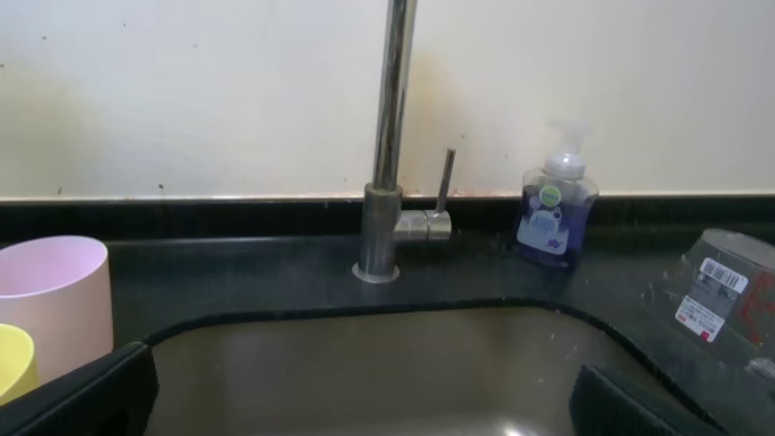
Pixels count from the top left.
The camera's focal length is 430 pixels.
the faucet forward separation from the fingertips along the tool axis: 298 mm
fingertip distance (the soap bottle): 435 mm
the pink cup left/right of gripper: Left
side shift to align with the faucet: Right: 23 mm
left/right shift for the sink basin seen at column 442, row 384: Right: 73 mm
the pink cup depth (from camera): 255 mm
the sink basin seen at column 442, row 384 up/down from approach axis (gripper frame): Down: 268 mm
